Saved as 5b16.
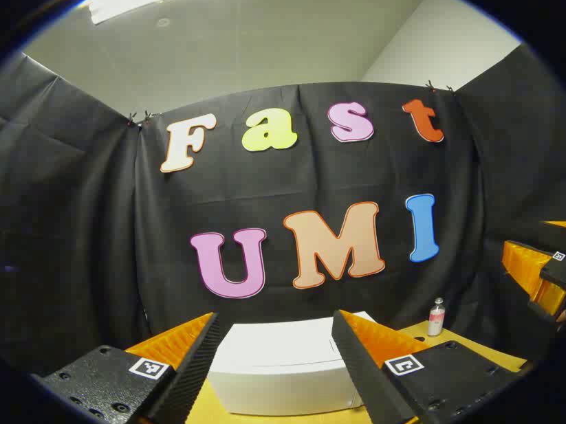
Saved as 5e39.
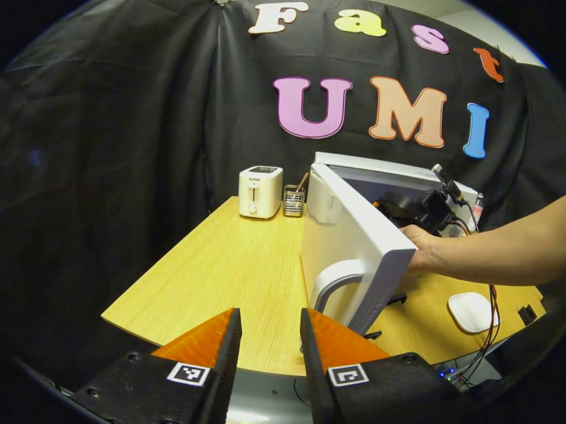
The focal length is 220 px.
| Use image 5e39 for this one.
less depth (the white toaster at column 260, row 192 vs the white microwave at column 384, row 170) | the white microwave |
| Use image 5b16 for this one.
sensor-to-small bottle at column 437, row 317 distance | 565mm |
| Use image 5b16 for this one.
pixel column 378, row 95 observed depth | 885mm |
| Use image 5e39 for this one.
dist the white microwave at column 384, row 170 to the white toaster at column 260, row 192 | 399mm |
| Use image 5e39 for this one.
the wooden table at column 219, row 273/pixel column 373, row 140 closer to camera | the wooden table at column 219, row 273 |
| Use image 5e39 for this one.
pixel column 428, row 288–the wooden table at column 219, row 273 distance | 495mm |
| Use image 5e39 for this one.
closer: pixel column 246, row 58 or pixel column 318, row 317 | pixel column 318, row 317 |
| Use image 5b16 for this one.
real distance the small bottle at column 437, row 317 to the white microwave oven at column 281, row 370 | 620mm |
